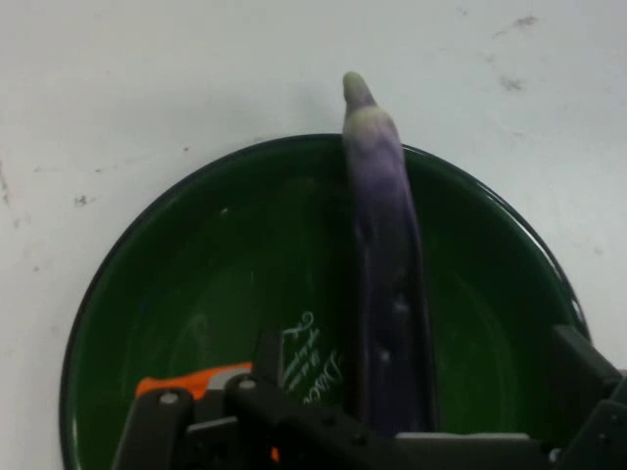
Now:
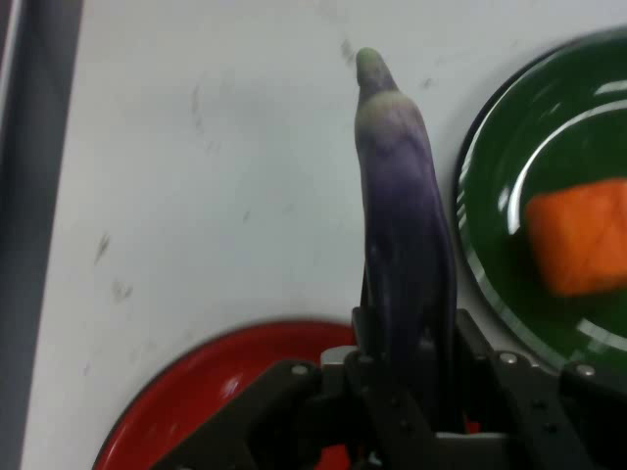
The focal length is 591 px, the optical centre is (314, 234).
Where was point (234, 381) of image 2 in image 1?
out of view
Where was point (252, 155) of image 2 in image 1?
out of view
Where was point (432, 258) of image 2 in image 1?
moved
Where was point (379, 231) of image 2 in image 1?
moved
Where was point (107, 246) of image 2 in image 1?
out of view
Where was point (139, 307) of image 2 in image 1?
out of view
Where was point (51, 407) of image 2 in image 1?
out of view
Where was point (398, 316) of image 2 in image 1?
moved
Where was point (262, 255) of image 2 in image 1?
out of view
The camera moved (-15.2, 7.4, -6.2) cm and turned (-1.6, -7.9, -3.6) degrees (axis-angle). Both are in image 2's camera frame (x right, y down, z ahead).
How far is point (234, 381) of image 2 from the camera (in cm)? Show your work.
Match in image 1: out of view, so can't triangulate
Estimated depth ≈ 34.2 cm
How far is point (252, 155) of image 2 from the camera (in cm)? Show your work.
Match in image 1: out of view, so can't triangulate
Estimated depth ≈ 40.0 cm
